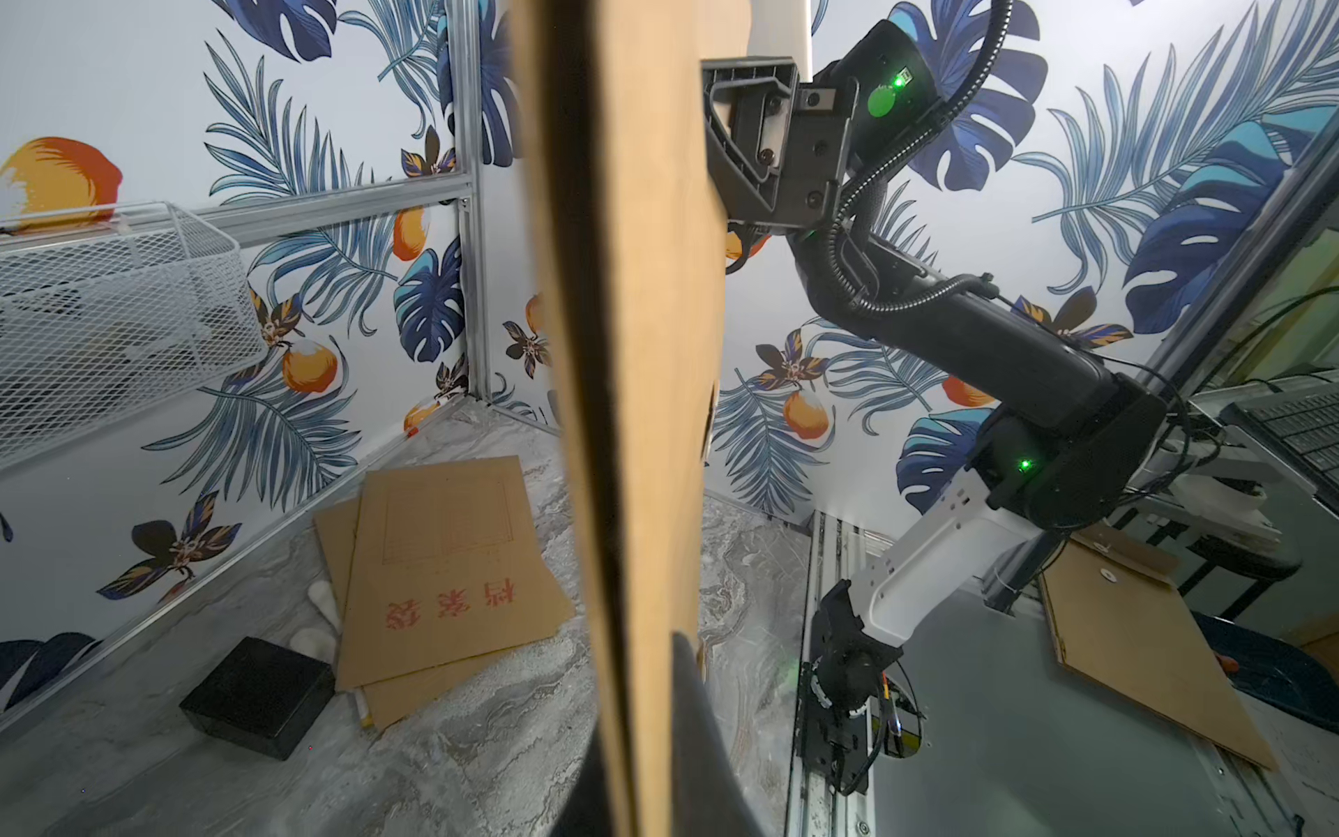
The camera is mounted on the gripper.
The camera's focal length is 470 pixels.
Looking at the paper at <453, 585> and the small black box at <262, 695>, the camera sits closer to the small black box.
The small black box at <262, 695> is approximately 0.110 m in width.
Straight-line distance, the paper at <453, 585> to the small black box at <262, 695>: 0.203 m.
